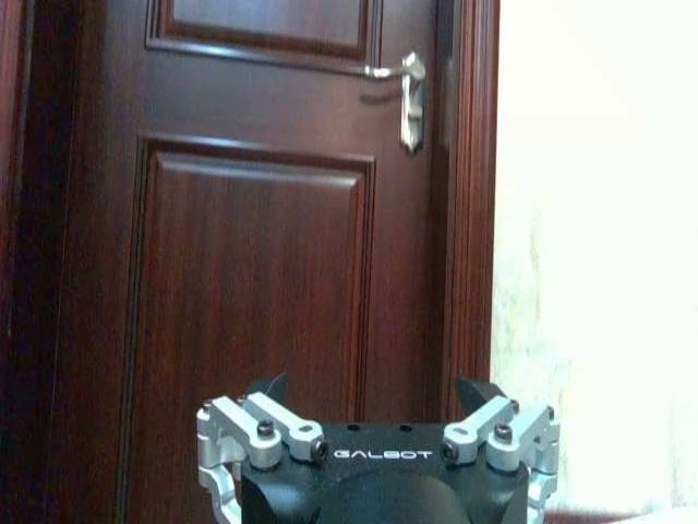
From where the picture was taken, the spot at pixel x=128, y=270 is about 617 millimetres away.
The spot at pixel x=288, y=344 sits 648 millimetres from the camera.
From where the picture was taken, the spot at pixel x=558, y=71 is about 627 millimetres away.
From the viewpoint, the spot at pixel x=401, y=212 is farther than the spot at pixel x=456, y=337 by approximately 112 millimetres.
